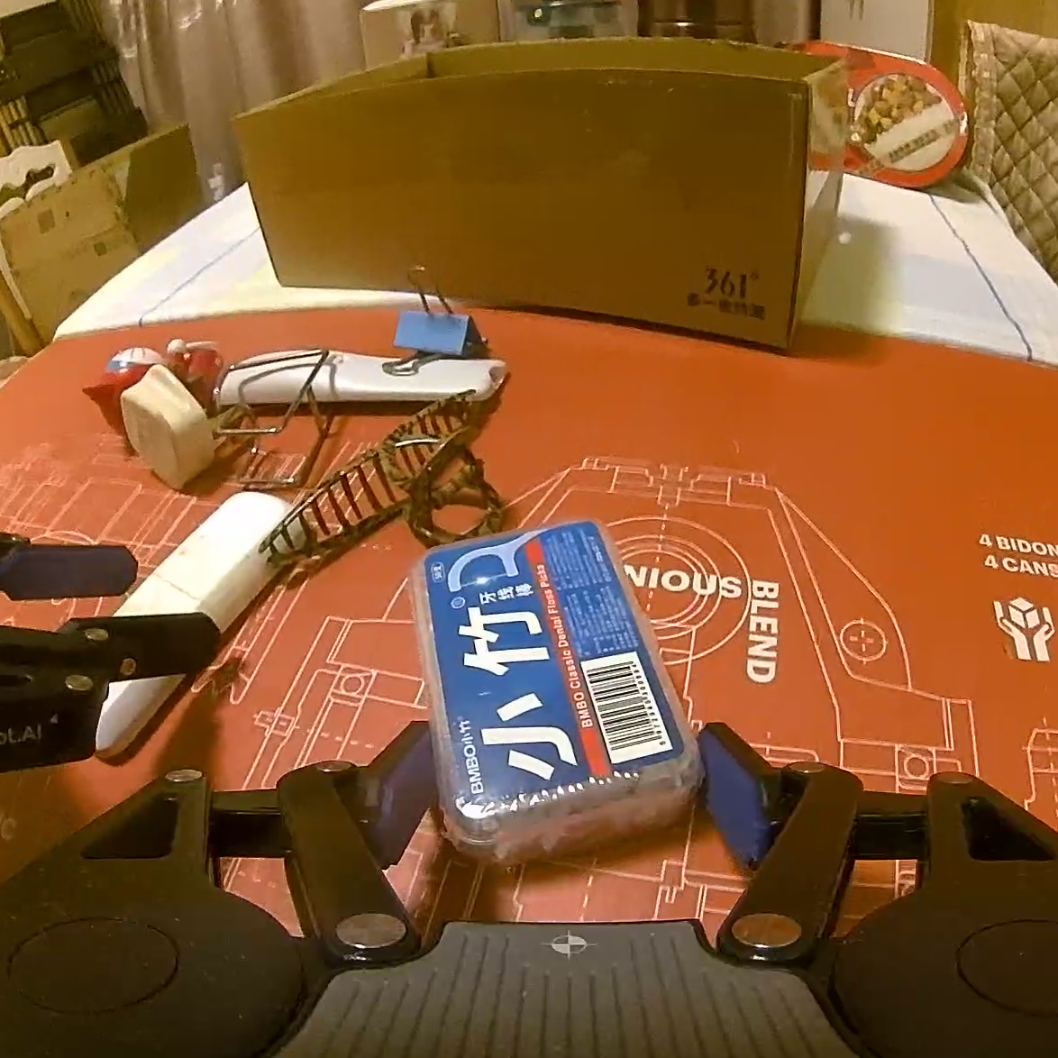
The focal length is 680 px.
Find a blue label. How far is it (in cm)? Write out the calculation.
Position in the image: (557, 673)
Opposite edges: (441, 683), (640, 635)
Size in pixels = sqrt((640 - 441)**2 + (683 - 635)**2) = 205 px
Actual size ~ 4.3 cm
Depth = focal length * actual size / size in pixels = 680 * 4.3 / 205 = 14.3 cm
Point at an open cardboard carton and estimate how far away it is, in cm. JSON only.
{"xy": [534, 186], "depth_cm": 28.4}
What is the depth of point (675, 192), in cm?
25.9
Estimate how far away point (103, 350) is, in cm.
39.6
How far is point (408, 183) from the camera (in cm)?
30.8
